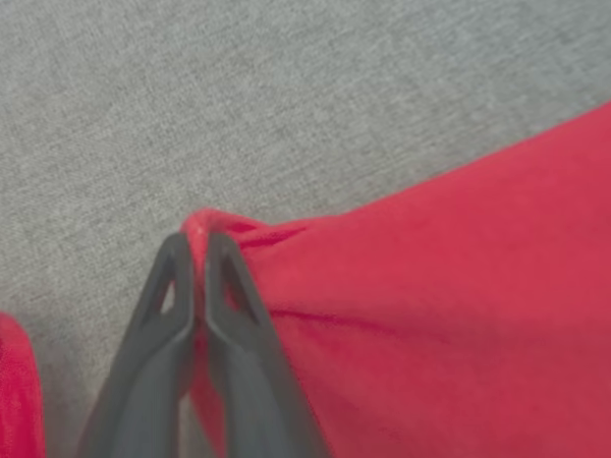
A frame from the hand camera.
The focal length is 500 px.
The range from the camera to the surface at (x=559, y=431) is 0.102 metres.
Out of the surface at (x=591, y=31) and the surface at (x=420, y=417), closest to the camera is the surface at (x=420, y=417).
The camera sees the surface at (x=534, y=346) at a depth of 0.108 metres.
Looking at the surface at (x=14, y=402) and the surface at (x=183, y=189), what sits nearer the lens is the surface at (x=14, y=402).
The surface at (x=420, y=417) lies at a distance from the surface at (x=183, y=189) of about 0.073 metres.
